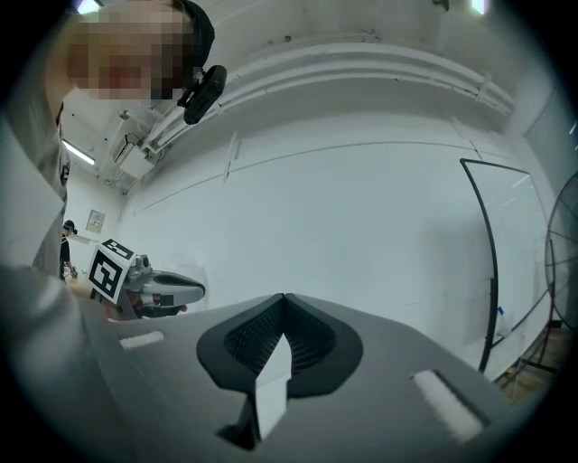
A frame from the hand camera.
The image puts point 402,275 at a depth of 57.8 cm.
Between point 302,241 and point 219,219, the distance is 70.5 cm.
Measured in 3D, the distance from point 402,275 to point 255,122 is 200.0 cm.
